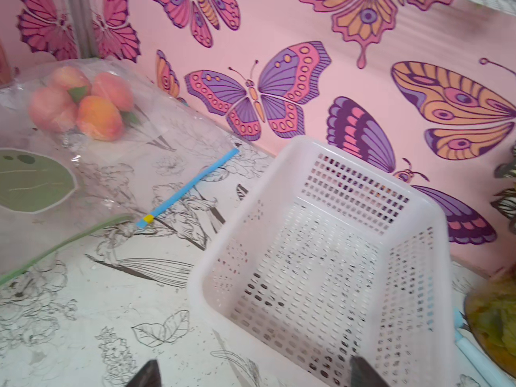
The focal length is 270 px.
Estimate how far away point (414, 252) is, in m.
0.409
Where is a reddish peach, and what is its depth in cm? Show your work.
Location: (53, 112)
Edge pixels: (48, 130), (58, 87)
Size in the image = √((58 − 48)² + (130 − 87)²) = 44 px
Real size ≈ 7.0 cm
Depth = focal length × real size ÷ size in the image = 270 × 7.0 ÷ 44 = 43.0 cm
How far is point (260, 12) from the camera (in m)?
0.468
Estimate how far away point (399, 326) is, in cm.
34.2
